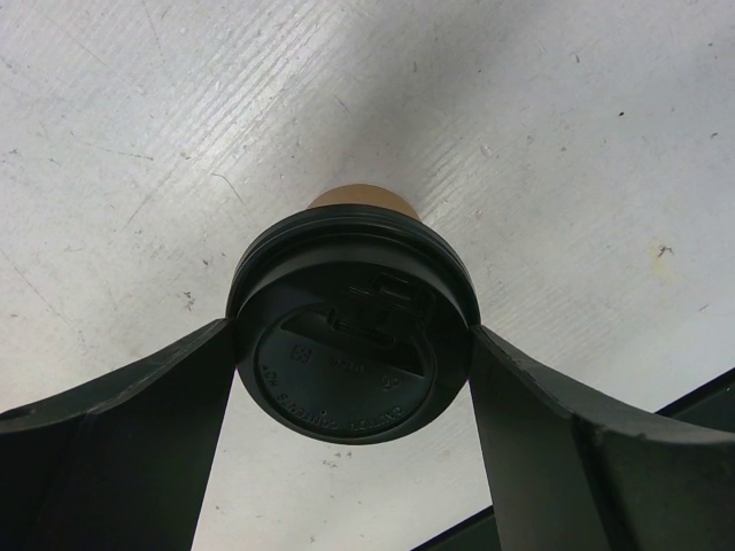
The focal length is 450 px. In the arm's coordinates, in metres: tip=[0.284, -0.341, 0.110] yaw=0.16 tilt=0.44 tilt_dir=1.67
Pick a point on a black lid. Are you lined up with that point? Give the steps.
Black lid: at (353, 303)
Spot straight below the gripper: (350, 332)
Error right in the image: about 0.001 m
Error up in the image: about 0.016 m
Image right, in the arm's axes = (cos(yaw), sin(yaw)) = (cos(0.16), sin(0.16)) = (0.987, 0.159)
Image up, in the arm's axes = (-sin(yaw), cos(yaw)) = (-0.159, 0.987)
Move = error right * image right + error up * image up = 0.001 * (0.987, 0.159) + 0.016 * (-0.159, 0.987) = (-0.002, 0.016) m
Goal = tip + move = (0.284, -0.341) + (-0.002, 0.016) = (0.282, -0.325) m
Length of the move = sqrt((-0.002)^2 + 0.016^2) = 0.016 m
Lined up (within 0.02 m)? 0.016 < 0.02, so yes
